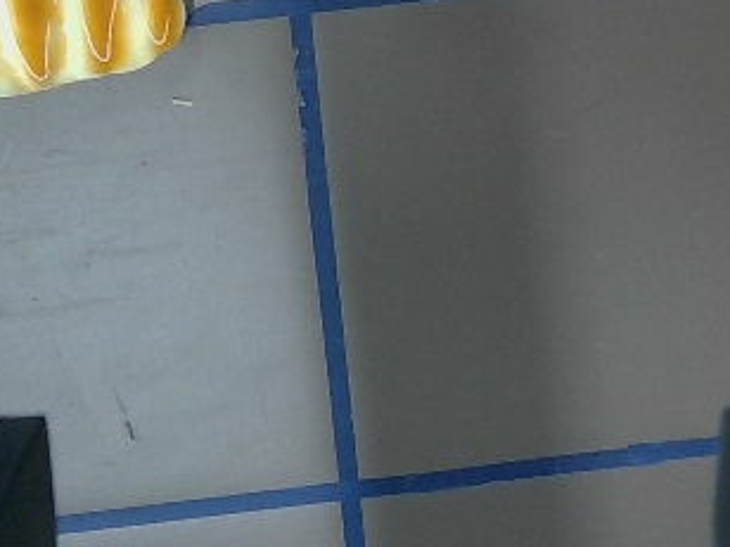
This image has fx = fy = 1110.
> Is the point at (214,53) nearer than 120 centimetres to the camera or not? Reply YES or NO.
YES
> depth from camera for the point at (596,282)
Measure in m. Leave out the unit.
0.539
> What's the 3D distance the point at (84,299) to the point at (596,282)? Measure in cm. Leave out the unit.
24.2
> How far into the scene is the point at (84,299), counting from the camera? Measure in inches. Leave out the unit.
20.3
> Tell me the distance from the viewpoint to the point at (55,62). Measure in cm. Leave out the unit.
45.8
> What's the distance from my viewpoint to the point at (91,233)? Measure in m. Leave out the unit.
0.508
